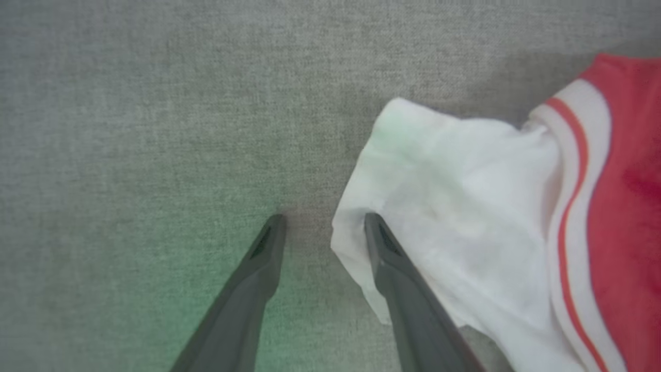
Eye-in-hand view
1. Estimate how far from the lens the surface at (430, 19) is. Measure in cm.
Estimated at 9.8 centimeters.
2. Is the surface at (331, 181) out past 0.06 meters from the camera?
Yes.
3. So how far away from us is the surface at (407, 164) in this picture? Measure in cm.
Looks like 9.6 centimeters.
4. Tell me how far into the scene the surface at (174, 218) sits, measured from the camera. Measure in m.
That's 0.095 meters.
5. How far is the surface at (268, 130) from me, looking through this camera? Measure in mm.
Roughly 96 millimeters from the viewpoint.
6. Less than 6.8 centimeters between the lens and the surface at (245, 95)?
No.
